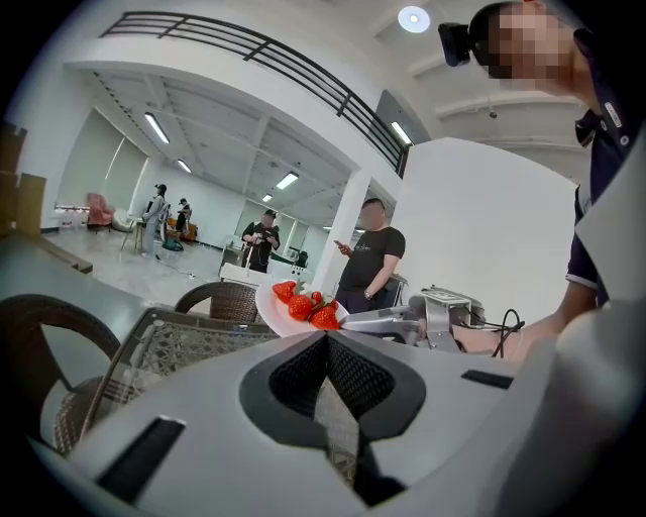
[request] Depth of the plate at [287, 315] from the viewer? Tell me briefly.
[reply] Maybe 0.17 m.
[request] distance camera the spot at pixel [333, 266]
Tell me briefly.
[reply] 1.90 m, roughly.
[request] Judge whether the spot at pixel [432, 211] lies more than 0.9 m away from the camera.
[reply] yes
